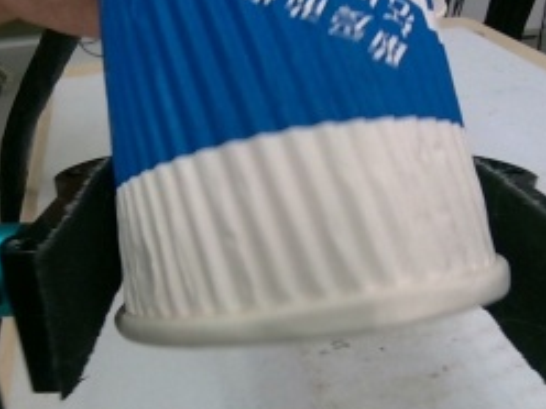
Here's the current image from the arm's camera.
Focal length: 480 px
Operator: camera to the point at [241, 330] distance pls
In m, please.
Robot: 0.082 metres.
Operator: camera to the point at [146, 245] distance pls
In m, please.
Robot: 0.092 metres.
Operator: camera to the point at [241, 407] distance pls
In m, please.
Robot: 0.217 metres.
